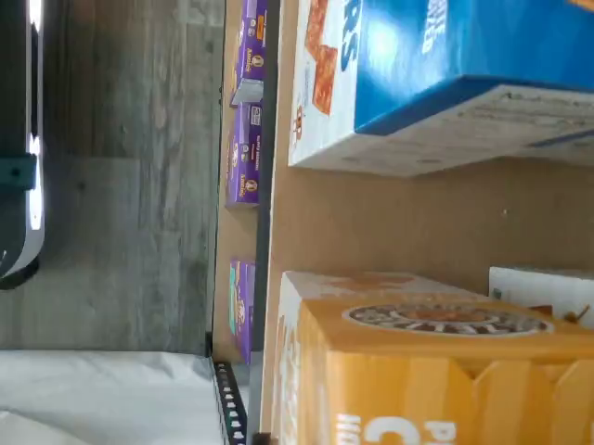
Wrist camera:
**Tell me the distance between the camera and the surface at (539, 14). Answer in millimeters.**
116

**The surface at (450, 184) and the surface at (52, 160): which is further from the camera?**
surface at (52, 160)

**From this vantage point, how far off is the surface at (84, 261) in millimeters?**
988

